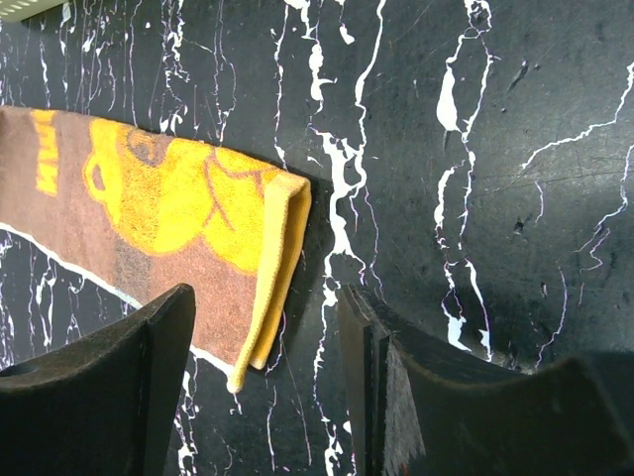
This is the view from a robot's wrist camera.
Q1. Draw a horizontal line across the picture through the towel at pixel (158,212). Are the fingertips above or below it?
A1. The fingertips appear below the towel at pixel (158,212) in the picture.

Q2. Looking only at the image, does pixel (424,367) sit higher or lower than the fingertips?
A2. Pixel (424,367) is lower in the image.

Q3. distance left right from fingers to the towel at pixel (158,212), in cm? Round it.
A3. I'd say 8 centimeters to the left.

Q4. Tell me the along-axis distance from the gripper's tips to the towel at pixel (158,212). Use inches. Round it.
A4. 5 inches forward.

